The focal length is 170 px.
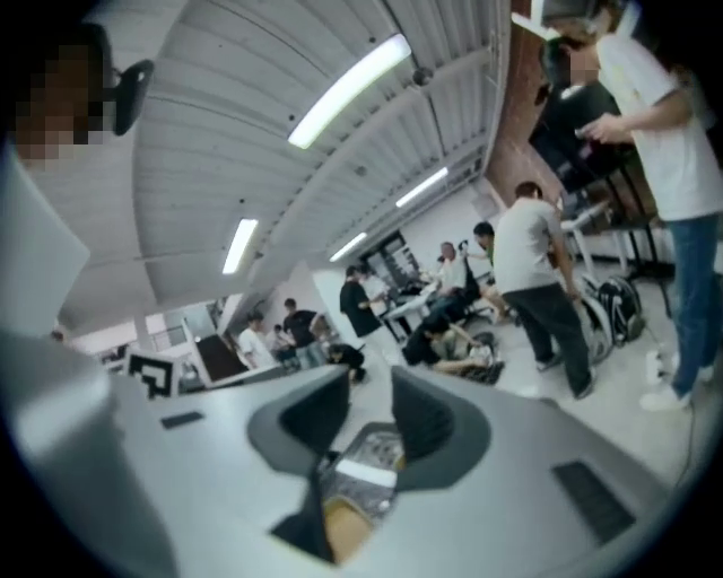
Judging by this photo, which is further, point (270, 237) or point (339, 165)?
point (270, 237)

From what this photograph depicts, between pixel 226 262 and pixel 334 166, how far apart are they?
1975 millimetres

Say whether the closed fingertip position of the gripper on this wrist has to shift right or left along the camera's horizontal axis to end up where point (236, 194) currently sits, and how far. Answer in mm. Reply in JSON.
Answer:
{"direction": "left", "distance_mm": 1564}

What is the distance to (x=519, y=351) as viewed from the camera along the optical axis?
1.133m

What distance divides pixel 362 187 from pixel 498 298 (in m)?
2.746

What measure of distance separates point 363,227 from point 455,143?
2715 mm

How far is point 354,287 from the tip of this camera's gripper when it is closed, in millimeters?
1740

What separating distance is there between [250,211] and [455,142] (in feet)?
12.545

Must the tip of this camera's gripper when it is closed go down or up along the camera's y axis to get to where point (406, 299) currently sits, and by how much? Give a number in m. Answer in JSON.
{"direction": "down", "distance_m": 0.193}

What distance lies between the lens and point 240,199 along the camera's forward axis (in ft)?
5.540

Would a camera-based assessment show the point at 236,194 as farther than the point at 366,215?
No

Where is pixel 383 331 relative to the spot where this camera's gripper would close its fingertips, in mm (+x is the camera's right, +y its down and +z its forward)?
(186, 495, 1738)

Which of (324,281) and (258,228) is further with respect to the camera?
(324,281)

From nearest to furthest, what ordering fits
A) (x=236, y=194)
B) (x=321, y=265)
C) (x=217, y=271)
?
(x=236, y=194) → (x=217, y=271) → (x=321, y=265)

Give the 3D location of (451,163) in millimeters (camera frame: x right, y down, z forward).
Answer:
(1673, -2391, 2770)

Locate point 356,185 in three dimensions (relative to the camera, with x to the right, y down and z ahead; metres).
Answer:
(-0.194, -1.687, 2.709)

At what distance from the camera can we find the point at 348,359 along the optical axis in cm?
225.9

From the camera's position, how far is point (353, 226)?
4088 millimetres

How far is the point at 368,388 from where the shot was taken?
2.041 meters

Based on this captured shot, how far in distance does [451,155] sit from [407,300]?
3.065 meters

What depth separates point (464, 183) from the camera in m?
3.858

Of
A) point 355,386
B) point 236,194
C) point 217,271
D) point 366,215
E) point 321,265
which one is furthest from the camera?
point 321,265

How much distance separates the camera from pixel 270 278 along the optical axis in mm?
4327

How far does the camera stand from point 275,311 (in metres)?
5.038

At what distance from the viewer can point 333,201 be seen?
2826mm

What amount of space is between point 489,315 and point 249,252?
4.123 meters

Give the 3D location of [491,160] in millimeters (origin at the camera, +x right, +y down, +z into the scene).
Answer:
(2785, -2728, 2785)
